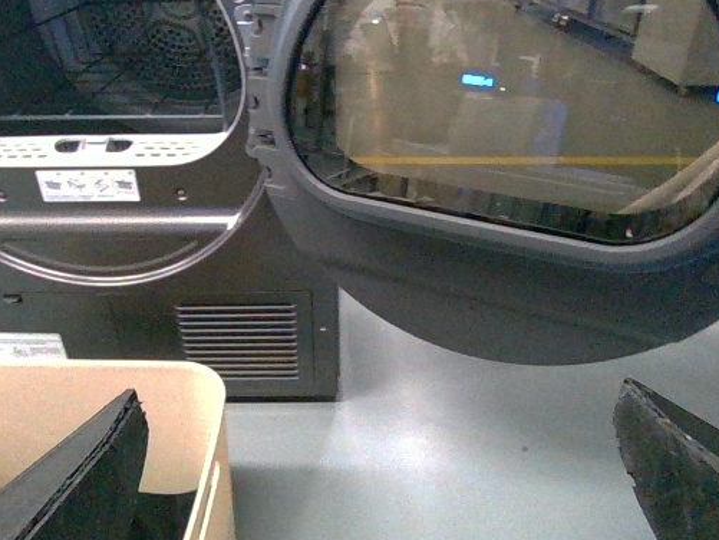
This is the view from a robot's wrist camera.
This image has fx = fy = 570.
- Does point (455, 434) lie beyond 20 in of the camera? Reply YES or NO.
= YES
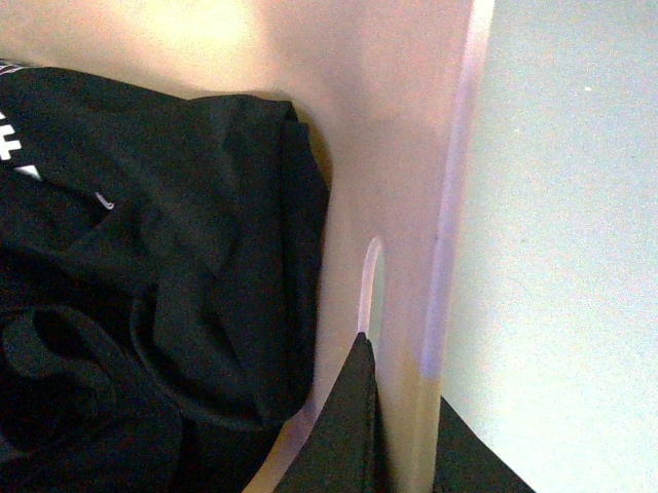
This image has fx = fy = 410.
- Does point (636, 139) lie beyond 6.2 in of the camera? Reply YES or NO.
= YES
